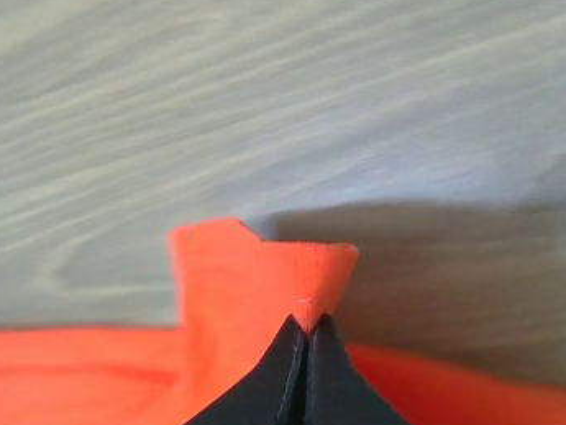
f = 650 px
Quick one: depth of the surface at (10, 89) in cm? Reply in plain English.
Around 36.6 cm.
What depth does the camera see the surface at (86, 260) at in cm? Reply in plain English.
33.8 cm.
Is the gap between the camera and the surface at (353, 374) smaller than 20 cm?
Yes.
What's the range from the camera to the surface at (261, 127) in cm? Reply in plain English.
It's about 28.0 cm away.
